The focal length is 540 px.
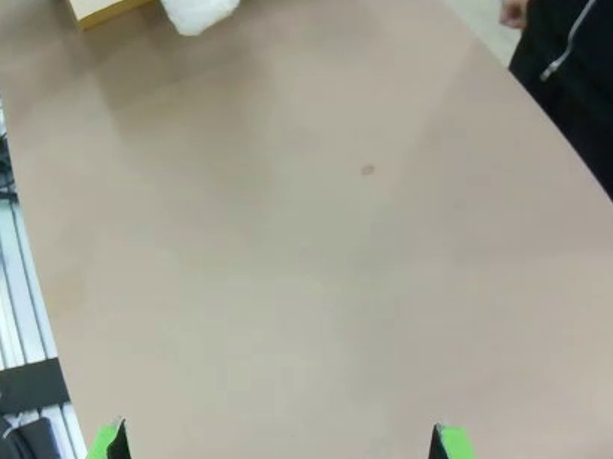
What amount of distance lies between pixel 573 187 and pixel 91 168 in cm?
53.3

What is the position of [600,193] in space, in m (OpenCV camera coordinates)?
(0.333, -0.047, 0.553)

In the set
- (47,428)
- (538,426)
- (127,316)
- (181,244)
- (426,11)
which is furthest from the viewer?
(426,11)

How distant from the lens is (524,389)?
0.452 metres

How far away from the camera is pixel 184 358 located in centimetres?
46.6

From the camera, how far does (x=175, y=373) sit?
45.9 cm

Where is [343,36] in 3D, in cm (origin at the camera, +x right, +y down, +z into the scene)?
(4.9, -24.4, 65.8)

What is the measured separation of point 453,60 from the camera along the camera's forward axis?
642mm

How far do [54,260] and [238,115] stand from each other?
0.254 m

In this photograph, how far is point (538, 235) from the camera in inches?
20.74

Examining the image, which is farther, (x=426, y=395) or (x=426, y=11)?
(x=426, y=11)

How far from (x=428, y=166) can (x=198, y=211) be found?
0.243m

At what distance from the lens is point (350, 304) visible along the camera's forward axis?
19.33 inches

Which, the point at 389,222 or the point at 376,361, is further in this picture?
the point at 389,222

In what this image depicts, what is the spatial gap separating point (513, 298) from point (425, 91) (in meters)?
0.261

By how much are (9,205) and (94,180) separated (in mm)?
262

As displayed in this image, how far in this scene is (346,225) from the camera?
53.0cm

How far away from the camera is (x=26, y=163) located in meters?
0.573

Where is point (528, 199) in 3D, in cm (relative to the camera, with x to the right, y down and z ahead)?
(23.6, -3.5, 54.7)

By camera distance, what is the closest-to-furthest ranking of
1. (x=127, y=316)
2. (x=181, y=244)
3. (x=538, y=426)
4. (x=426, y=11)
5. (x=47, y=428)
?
(x=538, y=426) < (x=127, y=316) < (x=181, y=244) < (x=47, y=428) < (x=426, y=11)

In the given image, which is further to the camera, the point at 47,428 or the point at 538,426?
the point at 47,428

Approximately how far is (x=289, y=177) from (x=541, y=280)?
27.6 cm

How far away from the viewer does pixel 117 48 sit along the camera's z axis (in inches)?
25.90
